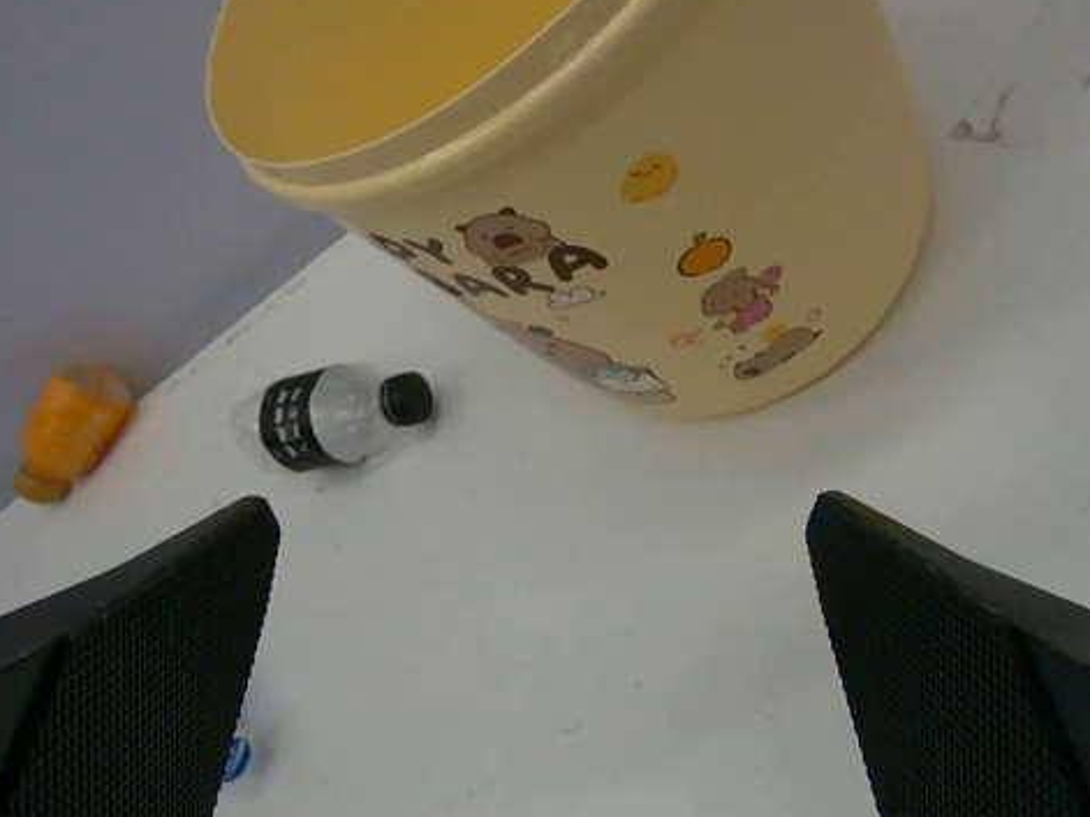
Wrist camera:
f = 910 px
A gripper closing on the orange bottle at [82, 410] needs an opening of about 6.3 cm.
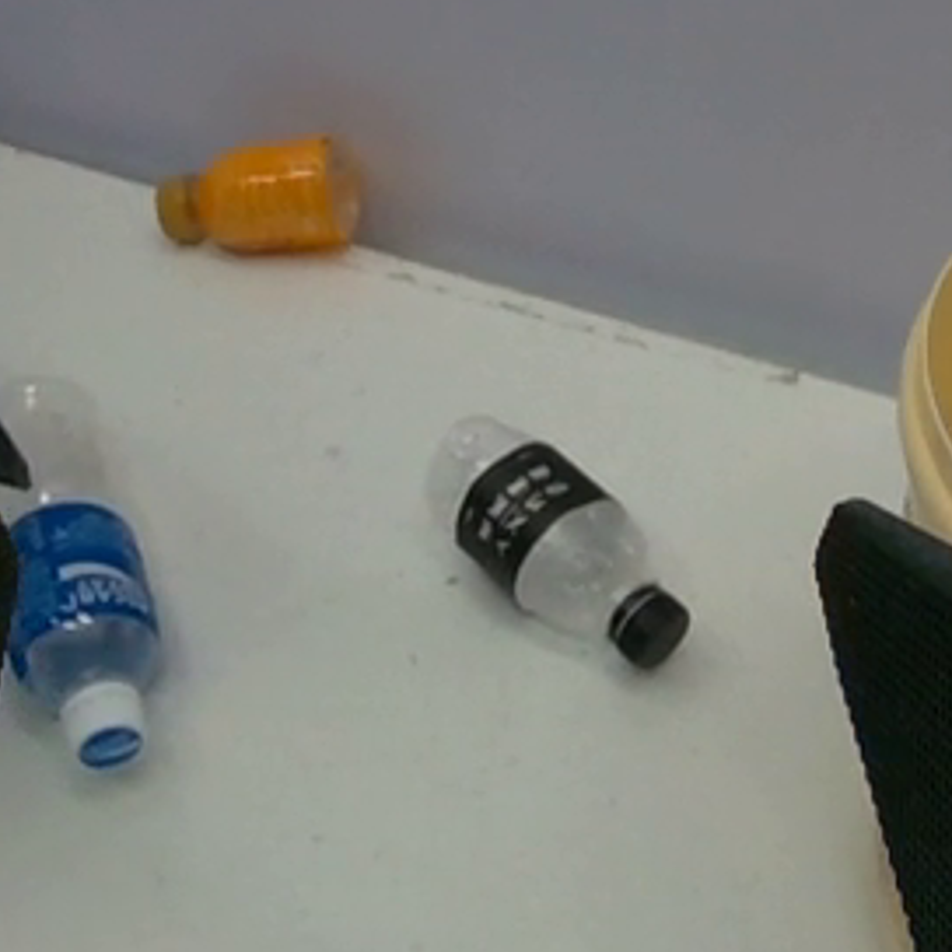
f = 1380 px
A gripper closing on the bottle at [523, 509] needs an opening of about 6.0 cm.
